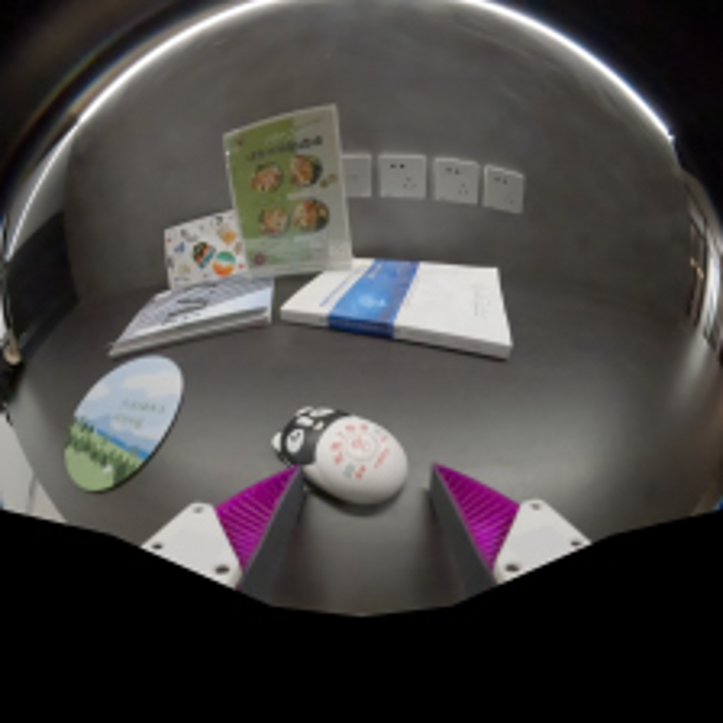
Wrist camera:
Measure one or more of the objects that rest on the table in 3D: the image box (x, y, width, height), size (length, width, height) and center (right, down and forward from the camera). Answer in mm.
white panda computer mouse: [271, 407, 136, 97], [91, 47, 47], [-16, 66, 182] mm

